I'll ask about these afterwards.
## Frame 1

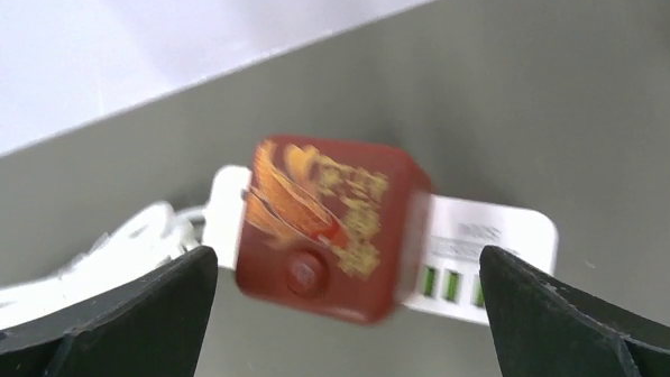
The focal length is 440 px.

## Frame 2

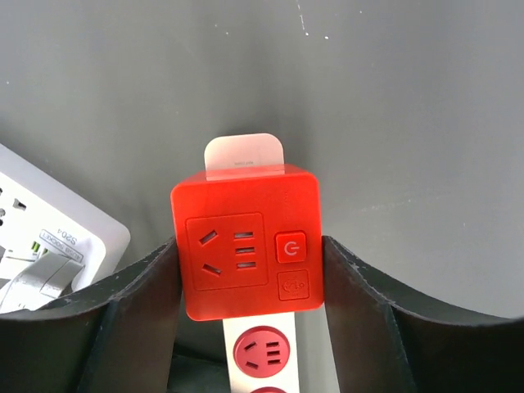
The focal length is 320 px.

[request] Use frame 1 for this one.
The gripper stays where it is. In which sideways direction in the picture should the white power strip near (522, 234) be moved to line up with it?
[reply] Left.
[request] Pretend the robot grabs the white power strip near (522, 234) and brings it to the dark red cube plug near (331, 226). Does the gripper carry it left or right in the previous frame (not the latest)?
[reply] Left.
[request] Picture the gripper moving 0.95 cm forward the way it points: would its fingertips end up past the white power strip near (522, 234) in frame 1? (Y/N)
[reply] N.
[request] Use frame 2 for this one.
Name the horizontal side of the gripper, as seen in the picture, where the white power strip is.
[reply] Left.
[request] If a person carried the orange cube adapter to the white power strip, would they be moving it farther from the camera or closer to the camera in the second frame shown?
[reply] Farther.
